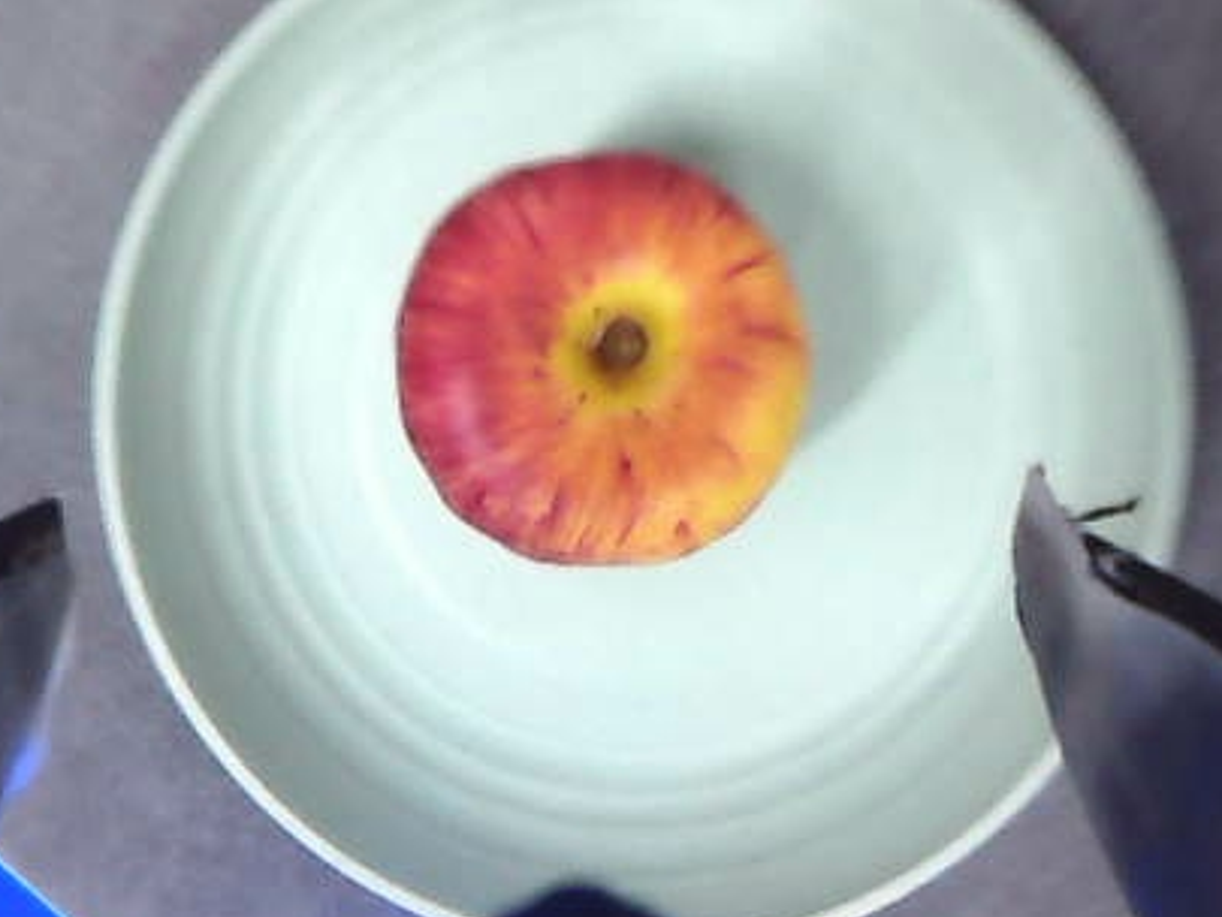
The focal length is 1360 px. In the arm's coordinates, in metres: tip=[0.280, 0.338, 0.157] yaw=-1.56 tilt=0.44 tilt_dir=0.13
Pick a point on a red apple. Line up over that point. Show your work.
Red apple: at (604, 354)
Going straight down, the gripper lands at: (579, 483)
Error right in the picture ≈ 0.004 m
Error up in the picture ≈ 0.019 m
Picture right, in the arm's axes = (cos(yaw), sin(yaw)) = (cos(-1.56), sin(-1.56)) = (0.011, -1.000)
Picture up, in the arm's axes = (-sin(yaw), cos(yaw)) = (1.000, 0.011)
Move = error right · picture right + error up · picture up = 0.004 · (0.011, -1.000) + 0.019 · (1.000, 0.011) = (0.019, -0.004) m
Goal = tip + move = (0.280, 0.338) + (0.019, -0.004) = (0.299, 0.334) m
Length of the move = √(0.019² + (-0.004)²) = 0.019 m
Lined up before the move (within 0.02 m)? 0.019 < 0.02, so yes
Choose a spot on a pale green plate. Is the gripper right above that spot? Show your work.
Pale green plate: at (327, 161)
Going straight down, the gripper lands at: (579, 483)
Error right in the picture ≈ -0.052 m
Error up in the picture ≈ 0.058 m
Picture right, in the arm's axes = (cos(yaw), sin(yaw)) = (cos(-1.56), sin(-1.56)) = (0.011, -1.000)
Picture up, in the arm's axes = (-sin(yaw), cos(yaw)) = (1.000, 0.011)
Move = error right · picture right + error up · picture up = -0.052 · (0.011, -1.000) + 0.058 · (1.000, 0.011) = (0.057, 0.053) m
Goal = tip + move = (0.280, 0.338) + (0.057, 0.053) = (0.337, 0.391) m
Length of the move = √(0.057² + 0.053²) = 0.078 m
Lined up (within 0.02 m)? 0.078 ≥ 0.02, so no
